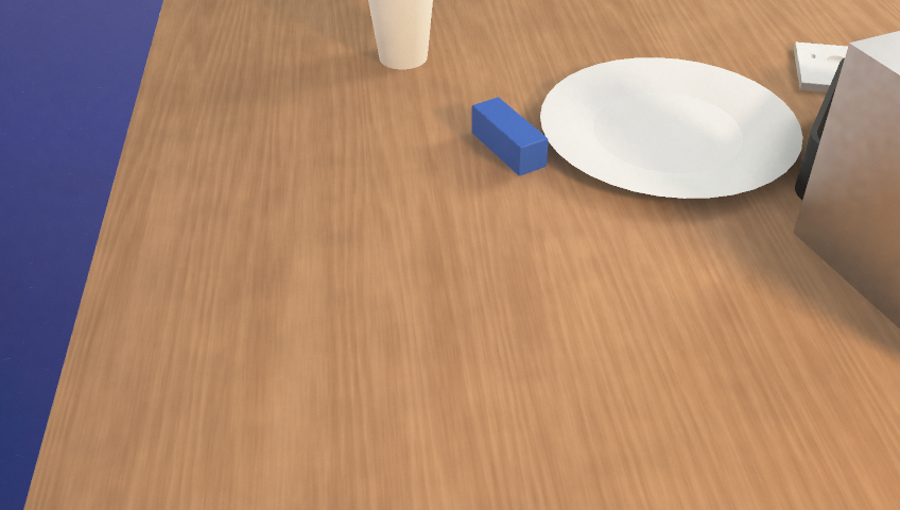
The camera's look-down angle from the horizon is 41°.
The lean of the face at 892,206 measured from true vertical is 0°.
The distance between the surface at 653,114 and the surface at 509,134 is 0.175 metres.
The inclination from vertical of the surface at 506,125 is 89°.
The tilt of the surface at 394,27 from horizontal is 83°.
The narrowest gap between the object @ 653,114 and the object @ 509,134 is 0.010 metres.
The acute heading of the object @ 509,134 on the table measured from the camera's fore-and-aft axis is 30°.
